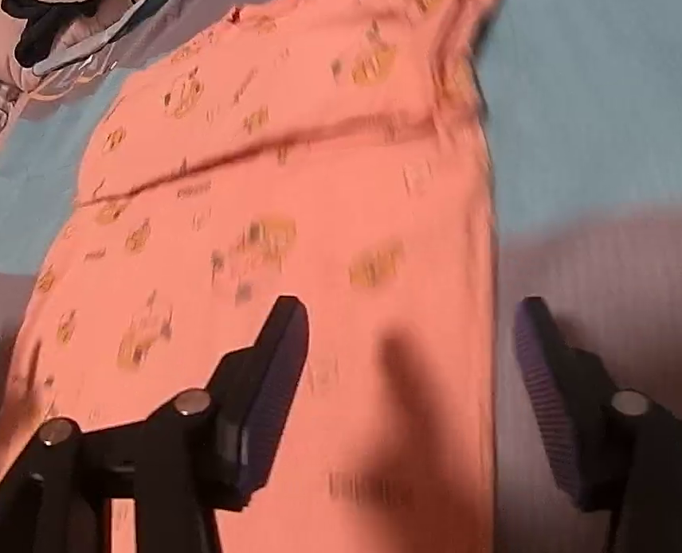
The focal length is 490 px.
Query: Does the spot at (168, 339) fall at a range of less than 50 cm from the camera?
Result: yes
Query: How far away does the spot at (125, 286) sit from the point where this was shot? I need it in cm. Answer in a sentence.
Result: In this image, the depth of the spot at (125, 286) is roughly 27.1 cm.
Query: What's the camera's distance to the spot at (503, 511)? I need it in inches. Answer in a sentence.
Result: The distance from the camera to the spot at (503, 511) is 4.9 in.
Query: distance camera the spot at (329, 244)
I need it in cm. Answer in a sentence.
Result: From where the picture was taken, the spot at (329, 244) is about 19.9 cm away.
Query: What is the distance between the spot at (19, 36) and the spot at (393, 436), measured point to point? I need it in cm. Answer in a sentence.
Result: The real-world distance between the spot at (19, 36) and the spot at (393, 436) is approximately 100.5 cm.
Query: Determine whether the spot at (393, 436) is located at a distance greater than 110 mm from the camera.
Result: yes
